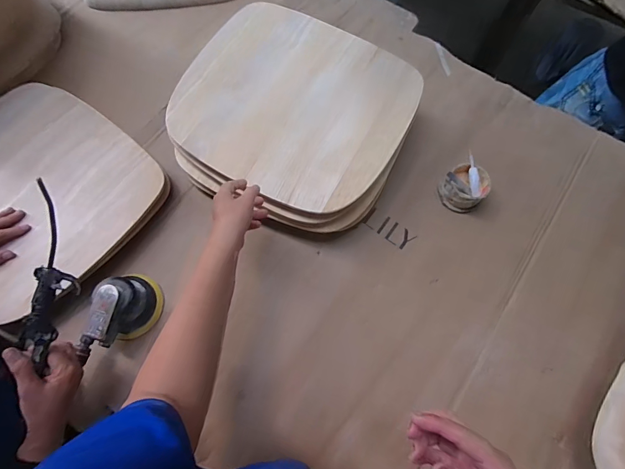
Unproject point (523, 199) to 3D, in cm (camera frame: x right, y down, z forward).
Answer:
(44.5, -7.3, 79.1)

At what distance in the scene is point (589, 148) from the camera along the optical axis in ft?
2.786

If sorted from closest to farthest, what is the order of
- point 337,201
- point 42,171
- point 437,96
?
point 337,201, point 42,171, point 437,96

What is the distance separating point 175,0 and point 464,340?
1.051 meters

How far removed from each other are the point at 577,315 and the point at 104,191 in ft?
3.043

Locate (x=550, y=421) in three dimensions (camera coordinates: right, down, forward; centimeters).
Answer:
(40.3, 31.6, 63.5)

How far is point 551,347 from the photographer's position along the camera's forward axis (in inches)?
26.67

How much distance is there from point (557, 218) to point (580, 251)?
8.1 cm

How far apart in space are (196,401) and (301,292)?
1.045ft

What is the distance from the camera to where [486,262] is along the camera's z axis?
0.743 m

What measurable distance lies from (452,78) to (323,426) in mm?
825

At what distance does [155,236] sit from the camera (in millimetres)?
755

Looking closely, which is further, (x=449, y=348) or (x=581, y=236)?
(x=581, y=236)

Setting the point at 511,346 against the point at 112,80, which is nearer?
the point at 511,346

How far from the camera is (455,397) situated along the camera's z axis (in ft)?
2.155

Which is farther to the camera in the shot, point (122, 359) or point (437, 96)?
point (437, 96)

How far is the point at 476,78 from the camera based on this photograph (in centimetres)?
91.0

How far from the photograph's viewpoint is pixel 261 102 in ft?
2.322

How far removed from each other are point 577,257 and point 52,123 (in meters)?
1.124

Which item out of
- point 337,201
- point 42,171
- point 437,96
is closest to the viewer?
point 337,201

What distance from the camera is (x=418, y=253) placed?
74.6 cm

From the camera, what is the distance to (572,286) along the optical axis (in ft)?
2.401

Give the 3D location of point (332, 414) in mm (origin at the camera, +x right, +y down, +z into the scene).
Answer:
(35, 315, 645)
